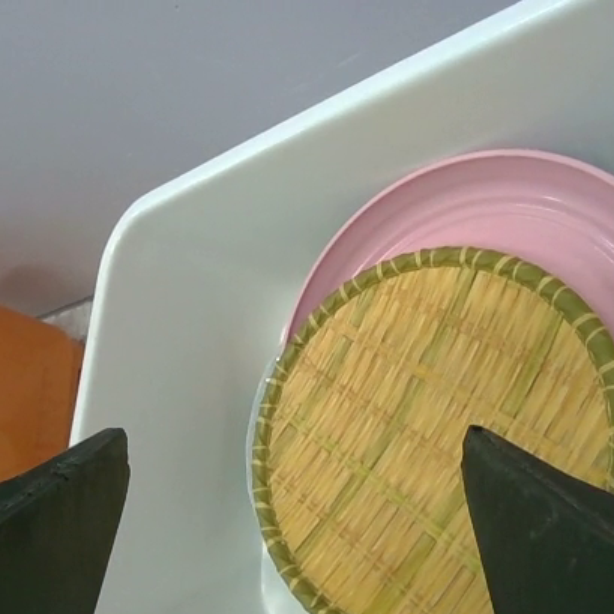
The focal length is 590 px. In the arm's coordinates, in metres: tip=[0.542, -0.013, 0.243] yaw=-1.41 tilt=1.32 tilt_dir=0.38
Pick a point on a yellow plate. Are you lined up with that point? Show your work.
Yellow plate: pixel (443, 458)
Spot straight below the gripper: (493, 497)
Error right in the picture ≈ -0.021 m
Error up in the picture ≈ 0.020 m
Picture right, in the arm's axes = (cos(yaw), sin(yaw)) = (cos(-1.41), sin(-1.41)) = (0.160, -0.987)
Picture up, in the arm's axes = (-sin(yaw), cos(yaw)) = (0.987, 0.160)
Move = error right × picture right + error up × picture up = -0.021 × (0.160, -0.987) + 0.020 × (0.987, 0.160) = (0.016, 0.024) m
Goal = tip + move = (0.542, -0.013) + (0.016, 0.024) = (0.558, 0.011) m
Length of the move = √(0.016² + 0.024²) = 0.029 m
Lined up (within 0.02 m)? 0.029 ≥ 0.02, so no
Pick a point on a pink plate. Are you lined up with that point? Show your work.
Pink plate: pixel (601, 225)
Spot straight below the gripper: (493, 497)
Error right in the picture ≈ 0.060 m
Error up in the picture ≈ 0.095 m
Picture right, in the arm's axes = (cos(yaw), sin(yaw)) = (cos(-1.41), sin(-1.41)) = (0.160, -0.987)
Picture up, in the arm's axes = (-sin(yaw), cos(yaw)) = (0.987, 0.160)
Move = error right × picture right + error up × picture up = 0.060 × (0.160, -0.987) + 0.095 × (0.987, 0.160) = (0.103, -0.044) m
Goal = tip + move = (0.542, -0.013) + (0.103, -0.044) = (0.645, -0.057) m
Length of the move = √(0.103² + (-0.044)²) = 0.112 m
Lined up (within 0.02 m)? 0.112 ≥ 0.02, so no
